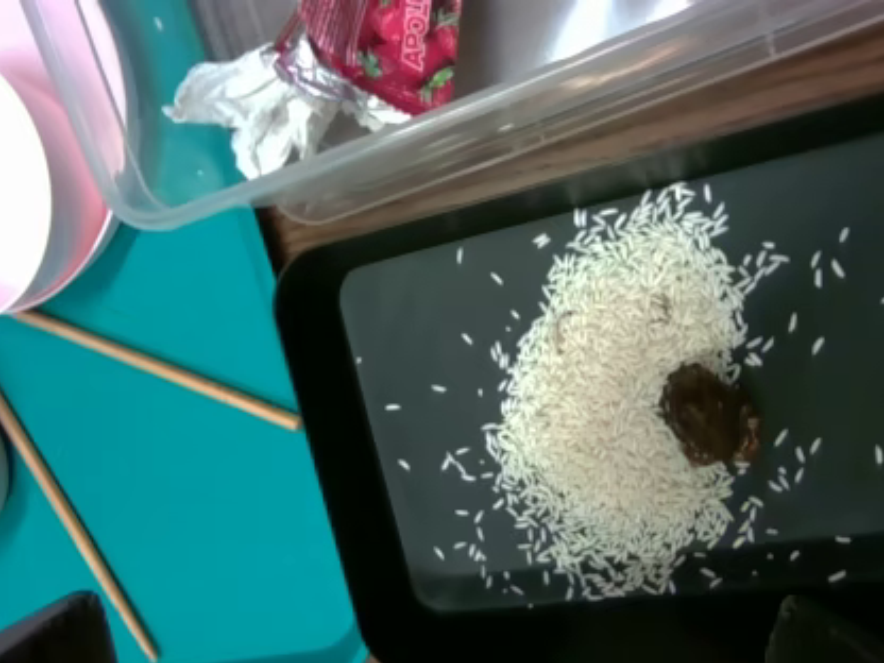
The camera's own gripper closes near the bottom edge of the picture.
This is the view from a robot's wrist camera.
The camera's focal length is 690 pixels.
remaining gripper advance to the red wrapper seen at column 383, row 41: 7.4 inches
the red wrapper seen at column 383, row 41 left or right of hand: Left
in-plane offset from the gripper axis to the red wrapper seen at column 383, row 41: 0.7 inches left, then 3.1 inches up
